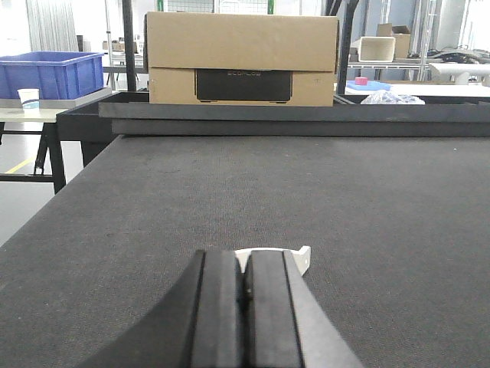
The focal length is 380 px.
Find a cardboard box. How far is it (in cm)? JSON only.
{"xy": [241, 57], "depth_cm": 90.2}
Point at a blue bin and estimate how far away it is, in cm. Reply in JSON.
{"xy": [50, 73], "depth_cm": 138.8}
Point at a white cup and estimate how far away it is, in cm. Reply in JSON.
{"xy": [28, 97], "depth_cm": 132.2}
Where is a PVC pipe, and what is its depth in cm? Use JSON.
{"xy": [302, 258], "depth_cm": 39.7}
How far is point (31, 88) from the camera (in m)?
1.395
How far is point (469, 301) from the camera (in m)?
0.352
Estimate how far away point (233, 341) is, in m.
0.072
